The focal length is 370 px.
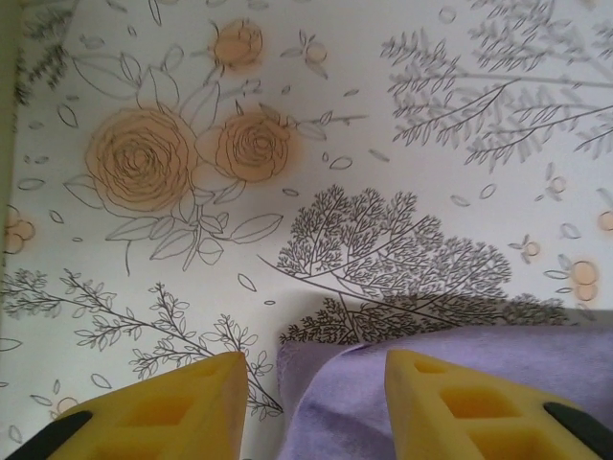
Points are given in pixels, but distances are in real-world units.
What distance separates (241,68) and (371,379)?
0.415 ft

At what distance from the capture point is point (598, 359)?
0.468ft

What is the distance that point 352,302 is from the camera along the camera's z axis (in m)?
0.142

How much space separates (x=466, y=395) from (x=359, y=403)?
75 mm

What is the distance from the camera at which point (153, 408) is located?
0.235 ft

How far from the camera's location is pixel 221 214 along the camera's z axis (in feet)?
0.456

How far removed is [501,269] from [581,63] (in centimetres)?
9.2

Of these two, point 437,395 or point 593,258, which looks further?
point 593,258

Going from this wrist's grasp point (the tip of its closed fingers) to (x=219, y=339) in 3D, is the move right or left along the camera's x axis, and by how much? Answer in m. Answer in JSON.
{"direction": "left", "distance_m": 0.035}

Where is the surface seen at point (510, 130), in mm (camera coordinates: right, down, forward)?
(81, -40, 149)

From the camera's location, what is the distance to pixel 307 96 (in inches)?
5.62

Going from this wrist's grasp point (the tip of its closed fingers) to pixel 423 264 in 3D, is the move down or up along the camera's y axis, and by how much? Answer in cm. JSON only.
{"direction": "up", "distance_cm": 2.1}

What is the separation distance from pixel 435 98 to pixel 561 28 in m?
0.063

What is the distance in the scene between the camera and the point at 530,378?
141mm

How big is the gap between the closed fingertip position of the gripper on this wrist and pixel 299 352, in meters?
0.040

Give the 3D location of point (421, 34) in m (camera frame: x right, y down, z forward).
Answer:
(0.045, -0.078, 0.147)

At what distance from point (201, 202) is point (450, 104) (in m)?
0.104

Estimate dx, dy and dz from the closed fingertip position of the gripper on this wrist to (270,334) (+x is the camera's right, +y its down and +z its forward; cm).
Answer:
(-1.6, 0.5, 4.6)

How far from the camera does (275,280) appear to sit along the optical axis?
0.140 m

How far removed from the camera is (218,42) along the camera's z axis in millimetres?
140

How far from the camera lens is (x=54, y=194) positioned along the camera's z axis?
0.440 ft

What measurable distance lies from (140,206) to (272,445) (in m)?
0.101

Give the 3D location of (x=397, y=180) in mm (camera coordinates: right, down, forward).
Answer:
(34, -19, 145)

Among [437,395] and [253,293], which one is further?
[253,293]
